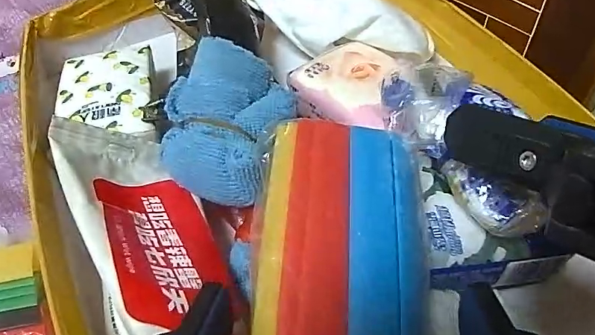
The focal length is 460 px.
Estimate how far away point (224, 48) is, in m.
0.167
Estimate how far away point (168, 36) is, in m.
0.251
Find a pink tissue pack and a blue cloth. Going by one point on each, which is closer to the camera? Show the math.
Pink tissue pack: pixel (338, 86), depth ≈ 21.6 cm
Blue cloth: pixel (230, 86), depth ≈ 16.3 cm
Depths: 16.3 < 21.6
Closer: blue cloth
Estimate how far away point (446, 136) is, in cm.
14.4
